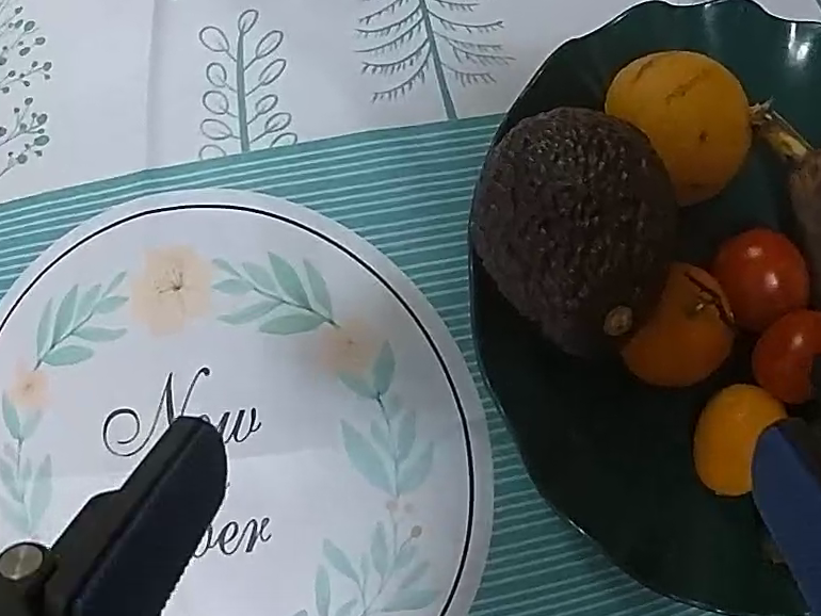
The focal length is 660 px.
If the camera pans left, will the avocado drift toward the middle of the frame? No
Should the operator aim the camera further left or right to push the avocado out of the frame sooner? Left
